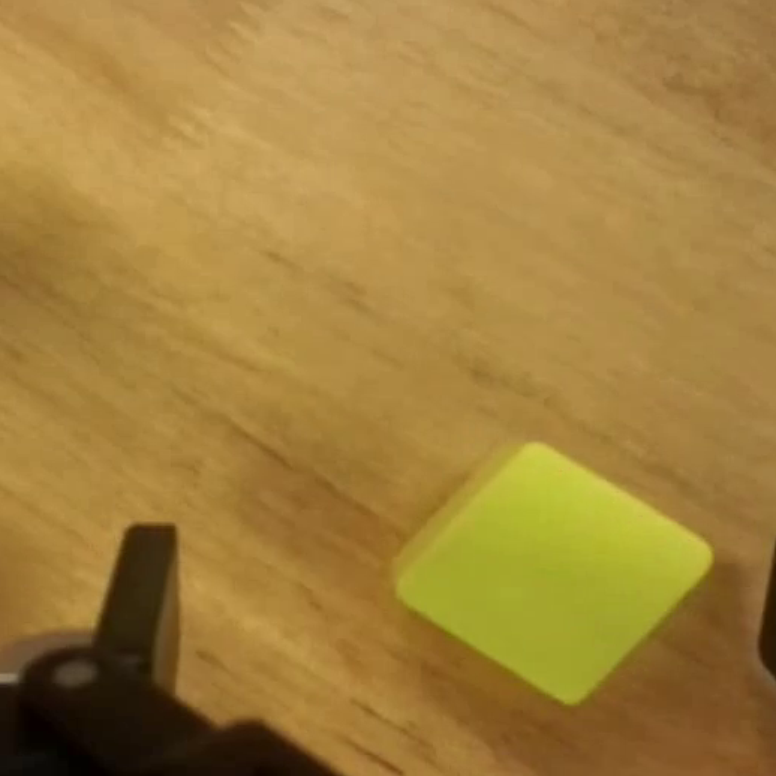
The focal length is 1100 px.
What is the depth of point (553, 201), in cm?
17.9
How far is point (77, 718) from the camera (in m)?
0.107
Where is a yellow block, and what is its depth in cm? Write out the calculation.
Pixel: (549, 568)
Edge pixels: (447, 506), (649, 631)
Apparent span = √((649 - 447)² + (631 - 506)²) = 238 px
Physical span ≈ 3.1 cm
Distance from the camera = focal length · physical span / apparent span = 1100 · 3.1 / 238 = 14.3 cm
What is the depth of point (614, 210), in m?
0.178
